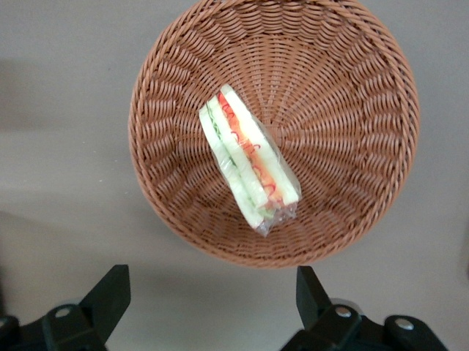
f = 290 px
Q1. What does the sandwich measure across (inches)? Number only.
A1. 2.1

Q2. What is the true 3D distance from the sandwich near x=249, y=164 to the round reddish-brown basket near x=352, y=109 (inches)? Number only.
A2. 6.0

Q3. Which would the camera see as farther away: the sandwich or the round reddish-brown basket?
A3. round reddish-brown basket

